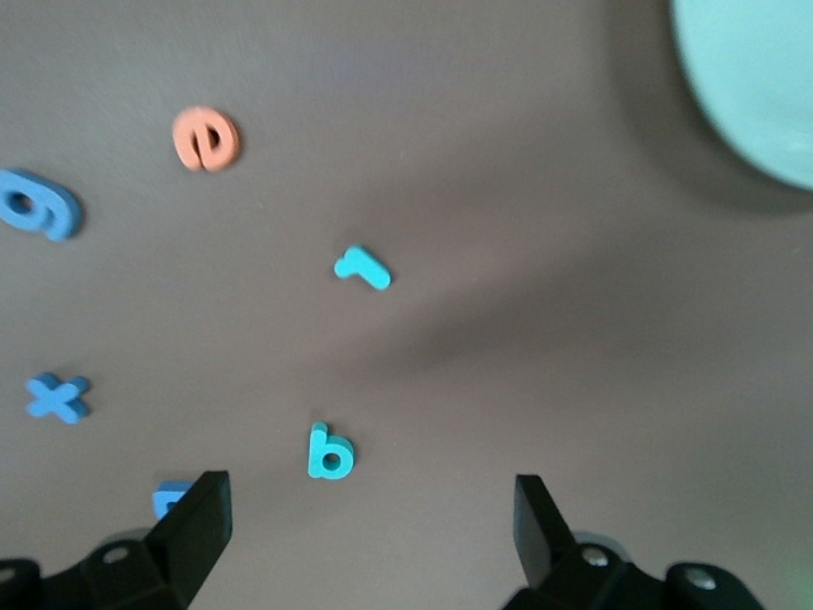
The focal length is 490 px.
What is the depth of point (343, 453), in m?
0.270
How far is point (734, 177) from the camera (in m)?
0.234
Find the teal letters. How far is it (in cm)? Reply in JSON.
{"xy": [365, 268], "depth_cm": 23.4}
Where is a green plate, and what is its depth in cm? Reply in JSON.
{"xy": [748, 76], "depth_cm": 21.3}
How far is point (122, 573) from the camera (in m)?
0.100
